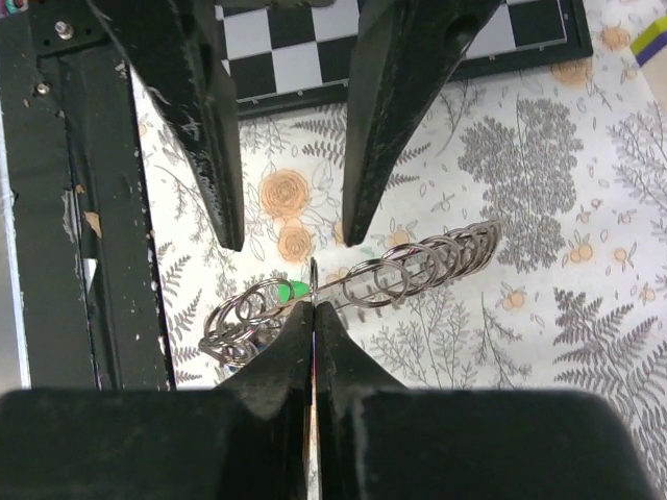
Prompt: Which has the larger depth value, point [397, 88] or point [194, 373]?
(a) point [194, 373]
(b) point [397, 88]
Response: (a) point [194, 373]

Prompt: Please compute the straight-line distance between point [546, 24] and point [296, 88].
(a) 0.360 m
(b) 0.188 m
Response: (b) 0.188 m

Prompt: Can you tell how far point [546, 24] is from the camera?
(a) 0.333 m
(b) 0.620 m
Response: (a) 0.333 m

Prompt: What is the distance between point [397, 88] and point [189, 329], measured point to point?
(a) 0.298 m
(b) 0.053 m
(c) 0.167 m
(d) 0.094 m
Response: (a) 0.298 m

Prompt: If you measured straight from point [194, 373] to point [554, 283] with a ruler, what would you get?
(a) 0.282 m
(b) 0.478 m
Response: (a) 0.282 m

